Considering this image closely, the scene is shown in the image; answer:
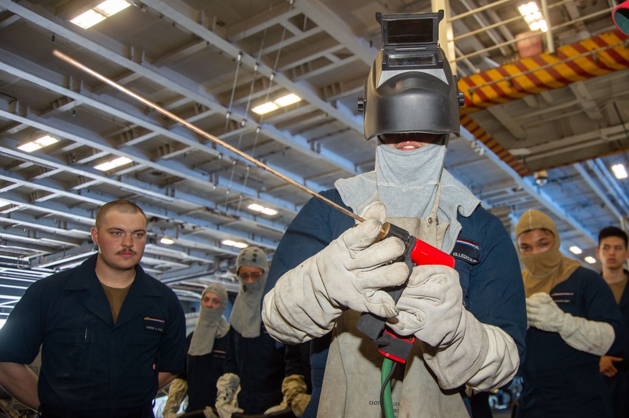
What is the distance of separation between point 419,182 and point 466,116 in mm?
6466

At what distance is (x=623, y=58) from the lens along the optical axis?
227 inches

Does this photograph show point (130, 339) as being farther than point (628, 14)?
Yes

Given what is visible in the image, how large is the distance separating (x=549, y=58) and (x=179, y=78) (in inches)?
223

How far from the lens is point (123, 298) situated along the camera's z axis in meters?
3.21

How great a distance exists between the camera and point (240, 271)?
582 cm

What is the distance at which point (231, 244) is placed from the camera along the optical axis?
1869 centimetres

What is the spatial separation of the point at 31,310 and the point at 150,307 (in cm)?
62

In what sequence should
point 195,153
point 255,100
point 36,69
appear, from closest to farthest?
1. point 36,69
2. point 255,100
3. point 195,153

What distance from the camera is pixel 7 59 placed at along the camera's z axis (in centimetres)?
787

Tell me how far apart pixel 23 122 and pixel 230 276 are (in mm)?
13323

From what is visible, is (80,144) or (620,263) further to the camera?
(80,144)

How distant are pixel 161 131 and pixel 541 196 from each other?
10.0 meters

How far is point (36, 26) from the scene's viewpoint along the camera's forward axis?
24.8 feet

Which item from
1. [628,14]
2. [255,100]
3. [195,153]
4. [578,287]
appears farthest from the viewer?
[195,153]

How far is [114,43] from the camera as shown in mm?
7973

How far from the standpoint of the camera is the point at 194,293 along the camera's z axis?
23.8 metres

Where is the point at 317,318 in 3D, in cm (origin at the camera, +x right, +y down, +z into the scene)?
(1, 31, 155)

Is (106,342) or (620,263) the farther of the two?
(620,263)

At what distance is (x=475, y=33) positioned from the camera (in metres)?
5.08

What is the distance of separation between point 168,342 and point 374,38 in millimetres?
6176

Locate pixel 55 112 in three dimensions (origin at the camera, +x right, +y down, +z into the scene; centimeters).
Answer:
(-451, -167, 959)

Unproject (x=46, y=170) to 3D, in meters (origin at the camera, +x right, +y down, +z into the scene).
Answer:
(-5.52, -0.80, 11.38)
